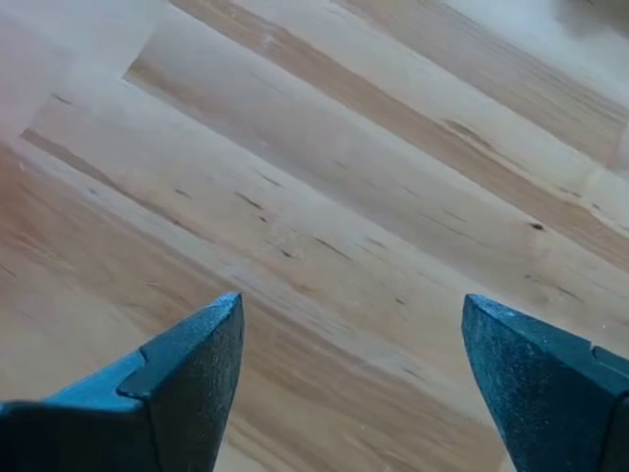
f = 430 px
**How far does point (146, 210) lie from the point of view of this shot?**
Its depth is about 7.6 inches.

**the depth at point (349, 384)?**
Approximately 7.7 inches.

**depth of point (140, 340)**
It's 7.4 inches away.

